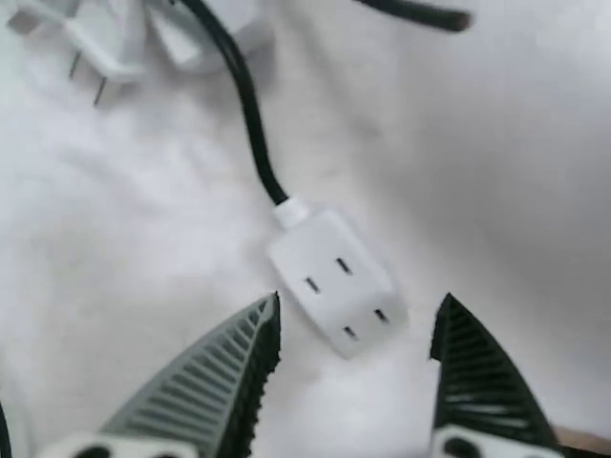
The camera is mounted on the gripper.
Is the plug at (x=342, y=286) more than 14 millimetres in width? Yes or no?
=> yes
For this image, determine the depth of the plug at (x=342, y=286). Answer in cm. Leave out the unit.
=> 14.6
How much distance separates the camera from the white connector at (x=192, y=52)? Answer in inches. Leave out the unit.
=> 5.1
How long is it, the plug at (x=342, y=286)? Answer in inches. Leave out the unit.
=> 2.3
